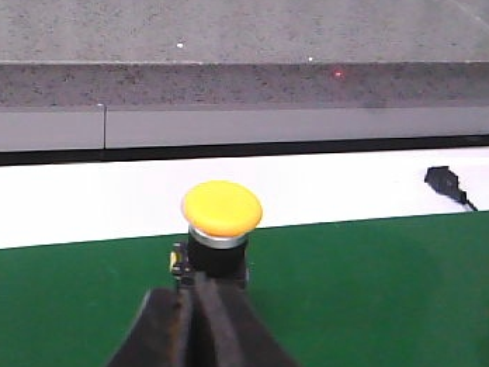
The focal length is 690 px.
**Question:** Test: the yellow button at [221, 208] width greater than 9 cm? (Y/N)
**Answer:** N

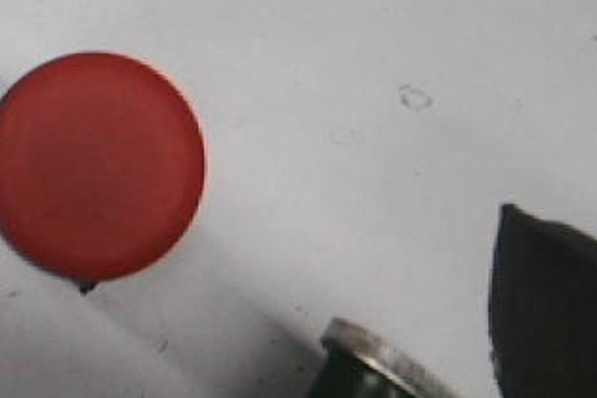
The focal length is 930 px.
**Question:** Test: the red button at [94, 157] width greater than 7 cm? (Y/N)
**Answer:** N

